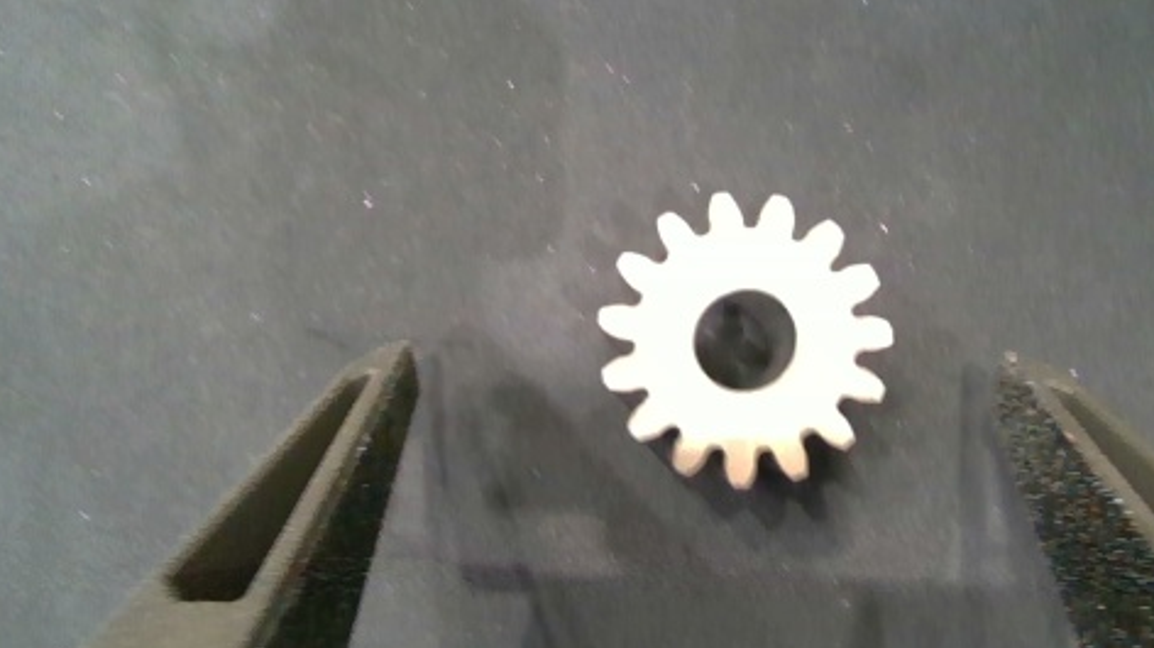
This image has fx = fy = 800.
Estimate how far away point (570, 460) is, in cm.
13.8
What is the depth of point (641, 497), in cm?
13.9
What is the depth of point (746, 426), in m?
0.116
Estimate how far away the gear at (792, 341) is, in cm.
11.8
